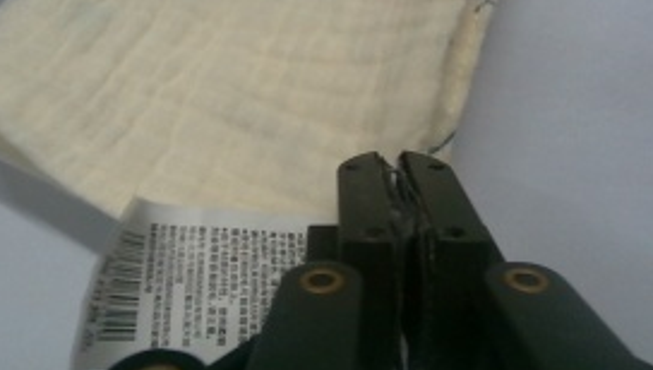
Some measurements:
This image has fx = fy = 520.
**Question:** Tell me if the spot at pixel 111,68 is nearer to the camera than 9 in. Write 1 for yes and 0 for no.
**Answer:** 1

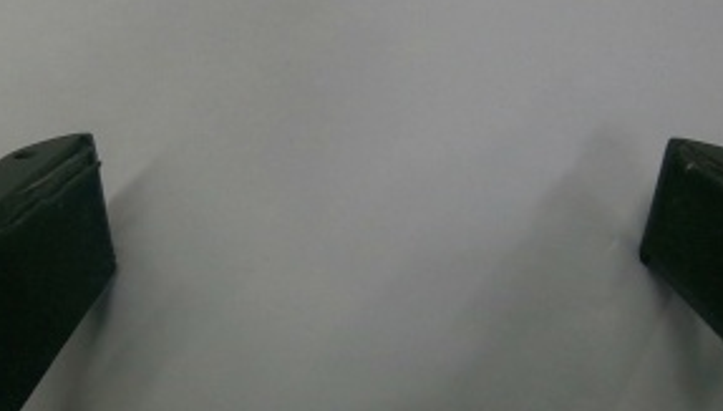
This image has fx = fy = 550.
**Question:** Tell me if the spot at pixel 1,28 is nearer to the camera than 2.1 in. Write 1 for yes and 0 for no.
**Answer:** 0

